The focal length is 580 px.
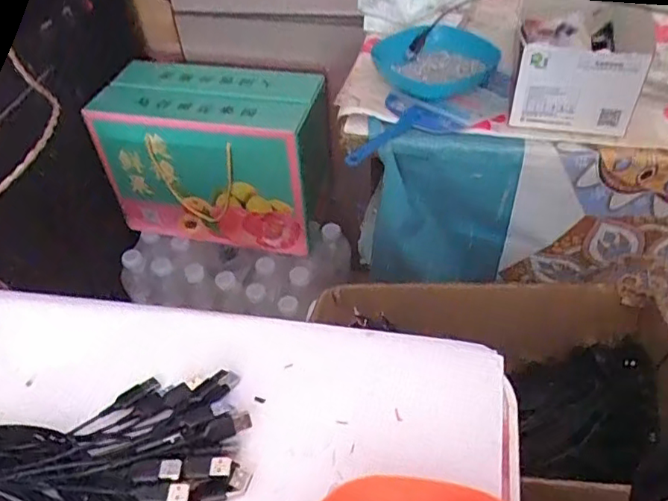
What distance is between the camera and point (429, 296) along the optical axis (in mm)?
812

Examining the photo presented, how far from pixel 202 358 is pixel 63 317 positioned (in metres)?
0.14

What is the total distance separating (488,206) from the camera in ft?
2.27

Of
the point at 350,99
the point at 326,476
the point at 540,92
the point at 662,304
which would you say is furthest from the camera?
the point at 662,304

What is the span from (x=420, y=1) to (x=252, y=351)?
50.6 cm

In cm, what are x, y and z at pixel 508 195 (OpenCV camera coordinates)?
(20.2, -6.3, 67.1)

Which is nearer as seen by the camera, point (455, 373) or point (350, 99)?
point (455, 373)

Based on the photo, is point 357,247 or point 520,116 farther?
point 357,247

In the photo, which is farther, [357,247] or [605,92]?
[357,247]

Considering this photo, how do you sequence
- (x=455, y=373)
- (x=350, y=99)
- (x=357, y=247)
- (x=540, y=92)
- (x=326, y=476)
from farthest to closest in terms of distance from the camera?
(x=357, y=247)
(x=350, y=99)
(x=540, y=92)
(x=455, y=373)
(x=326, y=476)

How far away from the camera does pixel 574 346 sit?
0.81m

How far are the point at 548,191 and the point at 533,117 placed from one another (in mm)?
84

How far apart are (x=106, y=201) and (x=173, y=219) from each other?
0.12 m

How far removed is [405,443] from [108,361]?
0.807ft

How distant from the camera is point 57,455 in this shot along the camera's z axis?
0.40 meters

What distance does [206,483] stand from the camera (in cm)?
38.6

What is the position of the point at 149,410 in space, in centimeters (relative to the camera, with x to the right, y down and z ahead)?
(-13.9, 12.1, 43.7)

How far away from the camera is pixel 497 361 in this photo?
45.3 centimetres

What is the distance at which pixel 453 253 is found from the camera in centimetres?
77.7

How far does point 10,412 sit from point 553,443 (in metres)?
0.57

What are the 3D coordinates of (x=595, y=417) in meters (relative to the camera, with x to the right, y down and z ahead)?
(0.314, 0.200, 0.696)

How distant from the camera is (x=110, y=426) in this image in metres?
0.43

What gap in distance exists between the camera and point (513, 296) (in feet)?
2.55
